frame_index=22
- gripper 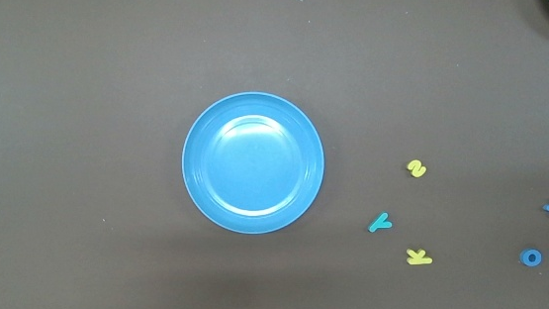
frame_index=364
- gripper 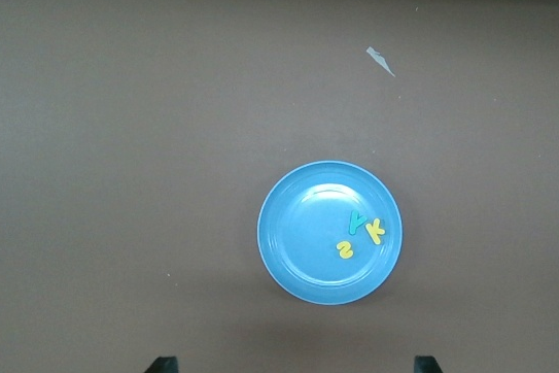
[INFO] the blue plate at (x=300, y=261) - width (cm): 19.7
